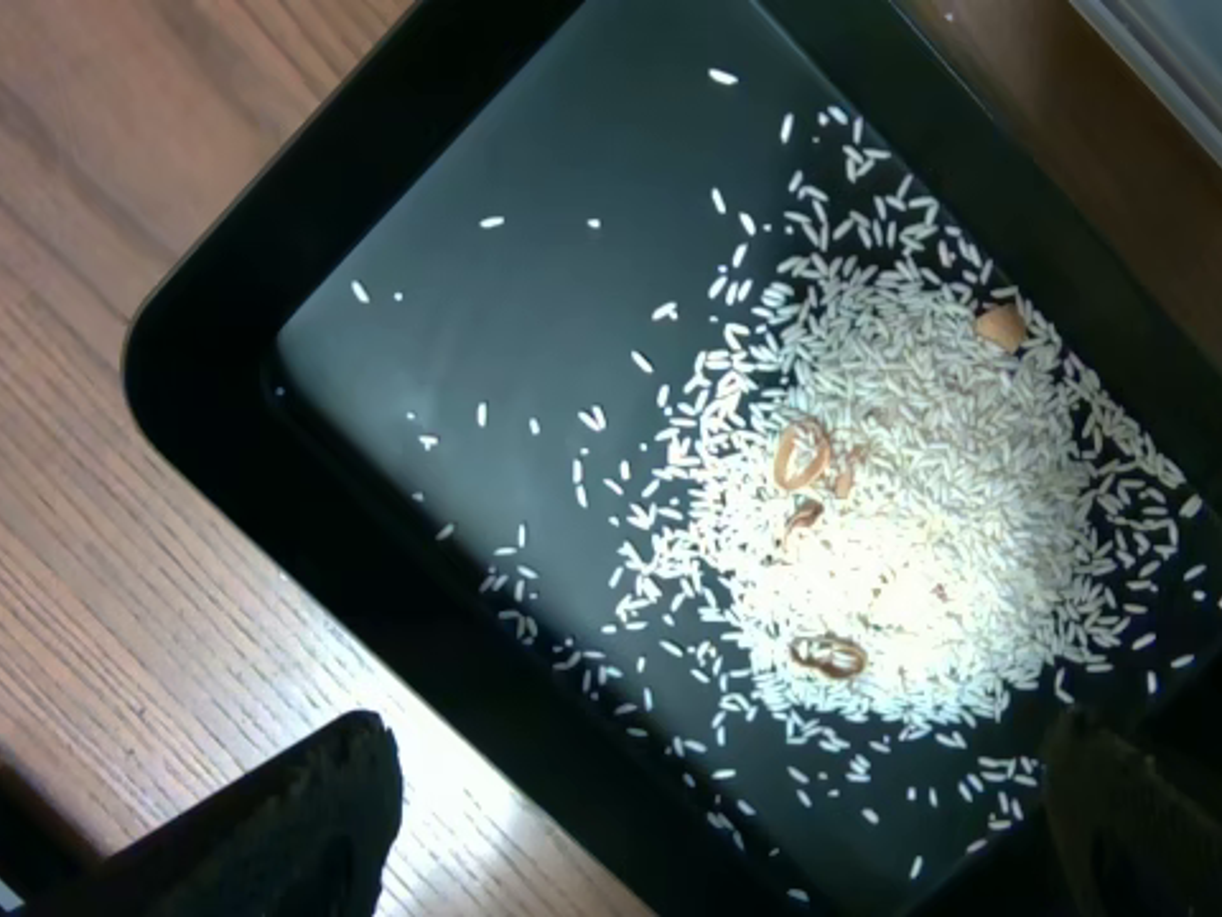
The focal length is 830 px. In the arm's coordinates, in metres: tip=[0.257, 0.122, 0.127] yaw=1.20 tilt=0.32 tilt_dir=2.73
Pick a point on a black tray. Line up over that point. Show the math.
Black tray: at (286, 406)
Going straight down, the gripper lands at: (703, 516)
Offset right in the picture ~ -0.115 m
Offset up in the picture ~ 0.029 m
Picture right, in the arm's axes = (cos(yaw), sin(yaw)) = (cos(1.20), sin(1.20)) = (0.362, 0.932)
Picture up, in the arm's axes = (-sin(yaw), cos(yaw)) = (-0.932, 0.362)
Move = offset right * picture right + offset up * picture up = -0.115 * (0.362, 0.932) + 0.029 * (-0.932, 0.362) = (-0.069, -0.097) m
Goal = tip + move = (0.257, 0.122) + (-0.069, -0.097) = (0.188, 0.025) m
Length of the move = sqrt((-0.069)**2 + (-0.097)**2) = 0.119 m
Lined up to begin with (within 0.02 m)? 0.119 >= 0.02, so no
